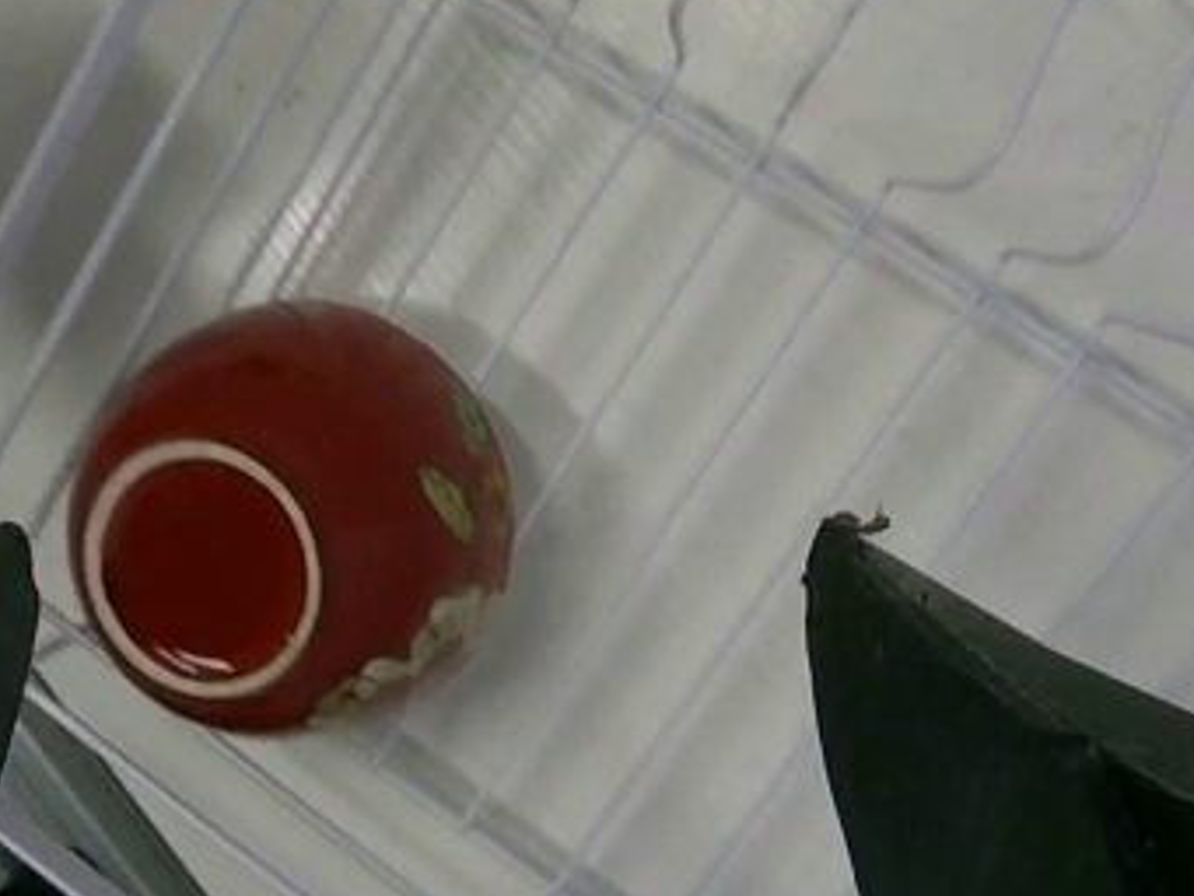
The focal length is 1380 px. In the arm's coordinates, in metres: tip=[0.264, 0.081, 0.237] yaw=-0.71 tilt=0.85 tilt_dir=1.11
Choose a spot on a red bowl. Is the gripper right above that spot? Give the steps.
Red bowl: at (288, 512)
Spot straight below the gripper: (688, 410)
Gap right in the picture: about -0.075 m
Gap up in the picture: about -0.017 m
Picture right, in the arm's axes = (cos(yaw), sin(yaw)) = (cos(-0.71), sin(-0.71)) = (0.758, -0.652)
Picture up, in the arm's axes = (-sin(yaw), cos(yaw)) = (0.652, 0.758)
Move = gap right * picture right + gap up * picture up = -0.075 * (0.758, -0.652) + (-0.017) * (0.652, 0.758) = (-0.068, 0.036) m
New position = tip + move = (0.264, 0.081) + (-0.068, 0.036) = (0.196, 0.117) m
Distance to move = sqrt((-0.068)^2 + 0.036^2) = 0.077 m
Lined up (within 0.02 m)? 0.077 >= 0.02, so no
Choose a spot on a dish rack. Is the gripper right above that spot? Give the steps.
Dish rack: at (905, 33)
Spot straight below the gripper: (688, 410)
Gap right in the picture: about 0.054 m
Gap up in the picture: about 0.097 m
Picture right, in the arm's axes = (cos(yaw), sin(yaw)) = (cos(-0.71), sin(-0.71)) = (0.758, -0.652)
Picture up, in the arm's axes = (-sin(yaw), cos(yaw)) = (0.652, 0.758)
Move = gap right * picture right + gap up * picture up = 0.054 * (0.758, -0.652) + 0.097 * (0.652, 0.758) = (0.104, 0.038) m
New position = tip + move = (0.264, 0.081) + (0.104, 0.038) = (0.368, 0.119) m
Distance to move = sqrt(0.104^2 + 0.038^2) = 0.111 m
Lined up (within 0.02 m)? 0.111 >= 0.02, so no
